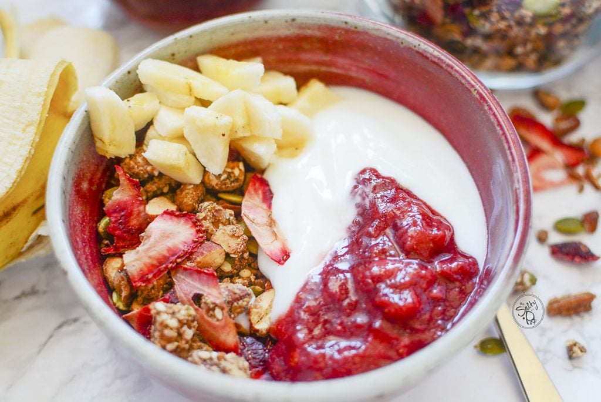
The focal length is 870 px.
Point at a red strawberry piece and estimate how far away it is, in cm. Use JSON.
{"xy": [264, 220], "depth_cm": 26.0}
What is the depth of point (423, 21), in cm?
31.2
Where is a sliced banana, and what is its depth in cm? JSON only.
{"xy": [178, 80], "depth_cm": 26.3}
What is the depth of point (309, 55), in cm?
28.7
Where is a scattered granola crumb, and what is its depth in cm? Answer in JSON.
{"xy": [221, 362], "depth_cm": 22.7}
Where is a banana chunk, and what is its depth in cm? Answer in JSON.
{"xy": [110, 123], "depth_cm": 25.2}
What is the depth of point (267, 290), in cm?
25.2
